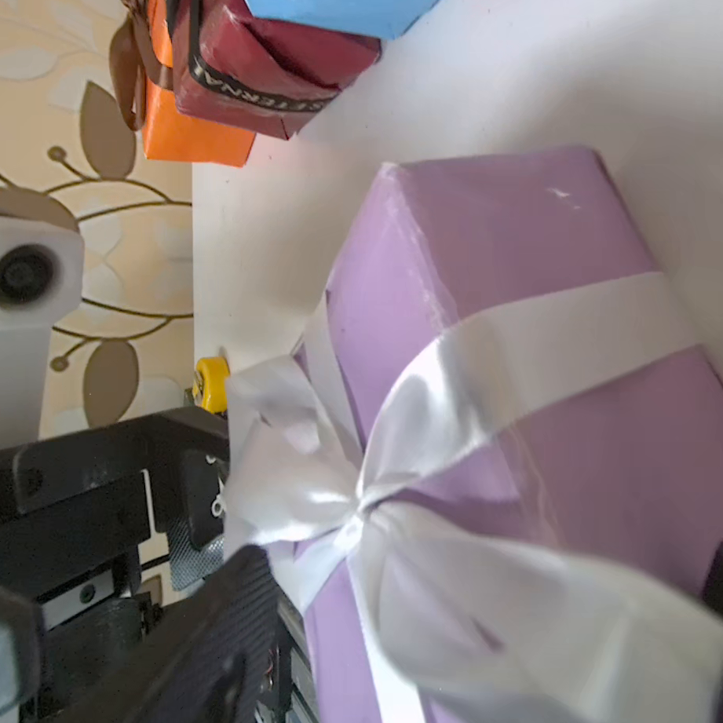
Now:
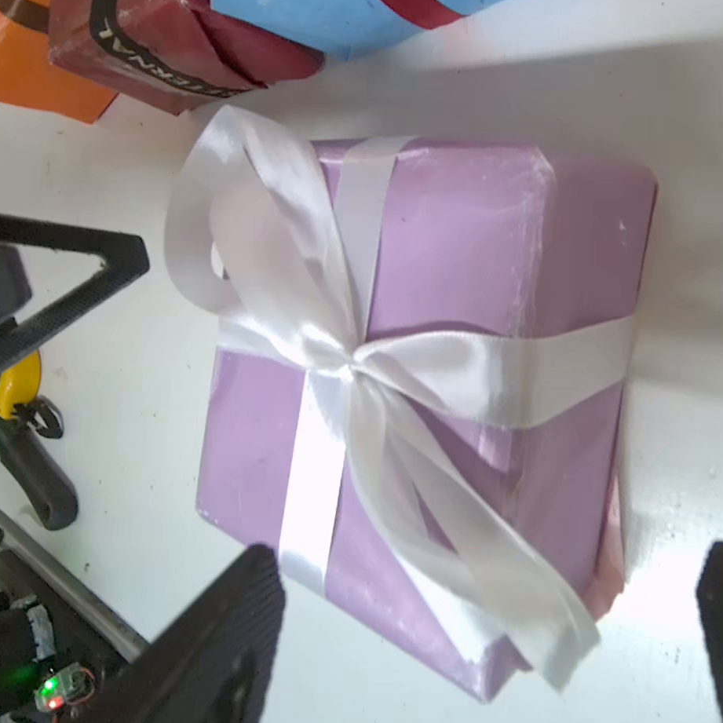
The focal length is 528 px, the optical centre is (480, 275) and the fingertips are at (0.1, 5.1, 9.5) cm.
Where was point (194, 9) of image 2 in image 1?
[243, 22]
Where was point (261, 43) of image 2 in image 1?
[310, 41]
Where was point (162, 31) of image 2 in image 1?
[231, 53]
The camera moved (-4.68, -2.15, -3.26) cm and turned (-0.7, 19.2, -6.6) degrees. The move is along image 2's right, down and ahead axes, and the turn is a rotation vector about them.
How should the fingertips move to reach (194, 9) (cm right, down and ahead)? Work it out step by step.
In image 1: (243, 22)
Lens distortion: small
With the camera's turn undone = (243, 22) rotated by (0.7, -19.2, 6.6) degrees = (22, -92)
Parallax in x = 22 − 194 = -172 px
Pixels from centre = 22 − 480 = -458 px
Depth = (focal length × move right − pixels from centre × move ahead) / parallax = (528 × (-4.68) − (-458) × (-3.26)) / (-172) = (-2471.04 − 1493.08) / (-172) = -3964.12 / (-172) = 23.0 cm
Right of the camera ≈ -12.5 cm
Down from the camera ≈ -10.8 cm
From the fingertips = (right, down, depth) − fingertips = (-12.5, -10.8, 23.0) − (0.1, 5.1, 9.5) = (-12.6, -15.9, 13.5) cm
Is that point where the fingertips would close? no
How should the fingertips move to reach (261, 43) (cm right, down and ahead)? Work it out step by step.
In image 1: (310, 41)
Lens distortion: small
With the camera's turn undone = (310, 41) rotated by (0.7, -19.2, 6.6) degrees = (117, -43)
Parallax in x = 117 − 261 = -144 px
Pixels from centre = 117 − 480 = -363 px
Depth = (focal length × move right − pixels from centre × move ahead) / parallax = (528 × (-4.68) − (-363) × (-3.26)) / (-144) = (-2471.04 − 1183.38) / (-144) = -3654.42 / (-144) = 25.4 cm
Right of the camera ≈ -10.6 cm
Down from the camera ≈ -10.4 cm
From the fingertips = (right, down, depth) − fingertips = (-10.6, -10.4, 25.4) − (0.1, 5.1, 9.5) = (-10.7, -15.5, 15.9) cm
Is that point where the fingertips would close? no
